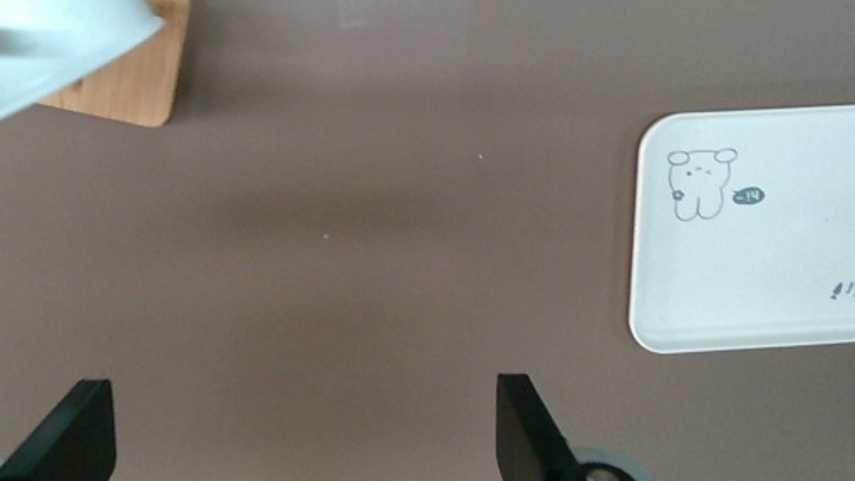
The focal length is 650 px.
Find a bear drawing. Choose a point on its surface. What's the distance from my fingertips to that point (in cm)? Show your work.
Where the fingertips would meet: pixel (309, 392), depth ≈ 16.4 cm
Bear drawing: pixel (701, 171), depth ≈ 54.1 cm
Ahead = object depth - fingertip depth = 54.1 - 16.4 = 37.7 cm
Right of the fingertips ≈ 30.5 cm
Down from the fingertips ≈ -4.1 cm
Straight-line distance = √(ahead² + right² + down²) = √(37.7² + 30.5² + (-4.1)²) = 48.7 cm
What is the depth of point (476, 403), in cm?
58.6
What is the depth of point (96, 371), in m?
0.566
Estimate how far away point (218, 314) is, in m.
0.558
